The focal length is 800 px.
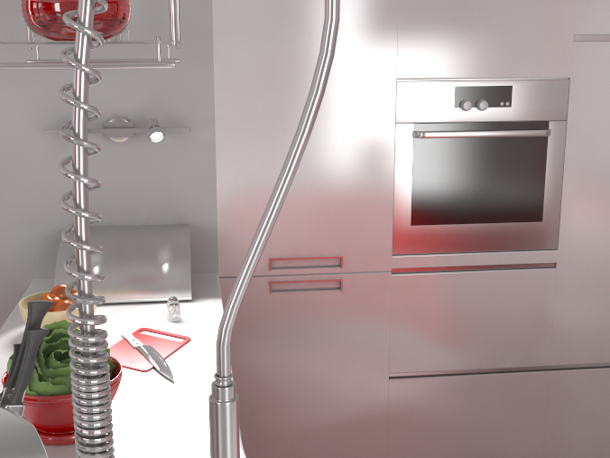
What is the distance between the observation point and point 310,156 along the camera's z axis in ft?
8.74

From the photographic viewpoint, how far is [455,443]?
297 centimetres

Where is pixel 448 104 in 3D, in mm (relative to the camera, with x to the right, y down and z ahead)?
(480, -416, 2694)

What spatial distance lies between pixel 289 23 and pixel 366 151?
49 cm

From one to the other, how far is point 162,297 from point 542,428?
1550 mm

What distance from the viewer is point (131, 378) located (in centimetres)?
182

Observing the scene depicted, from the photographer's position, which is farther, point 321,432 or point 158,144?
point 321,432

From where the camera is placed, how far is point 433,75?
105 inches

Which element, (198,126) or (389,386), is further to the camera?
(389,386)

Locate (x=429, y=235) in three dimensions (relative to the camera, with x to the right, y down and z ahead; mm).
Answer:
(431, 22, 2783)

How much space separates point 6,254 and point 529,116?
1803 mm

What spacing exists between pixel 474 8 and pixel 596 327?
4.03 ft

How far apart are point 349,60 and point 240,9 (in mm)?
389

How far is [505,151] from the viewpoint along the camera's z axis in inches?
109

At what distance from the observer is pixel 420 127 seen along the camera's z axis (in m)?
2.70

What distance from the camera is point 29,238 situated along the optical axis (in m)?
2.59

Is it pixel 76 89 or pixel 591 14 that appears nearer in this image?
pixel 76 89

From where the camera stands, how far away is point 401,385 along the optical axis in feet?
9.47

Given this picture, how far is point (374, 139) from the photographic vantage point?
268cm

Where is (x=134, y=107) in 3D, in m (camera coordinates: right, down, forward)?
(-0.54, -0.39, 2.55)

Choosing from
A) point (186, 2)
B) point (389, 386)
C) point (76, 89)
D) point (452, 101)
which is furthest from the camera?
point (389, 386)

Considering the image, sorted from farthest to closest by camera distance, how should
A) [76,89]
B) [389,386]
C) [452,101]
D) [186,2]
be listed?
[389,386], [452,101], [186,2], [76,89]

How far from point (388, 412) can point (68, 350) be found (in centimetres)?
158
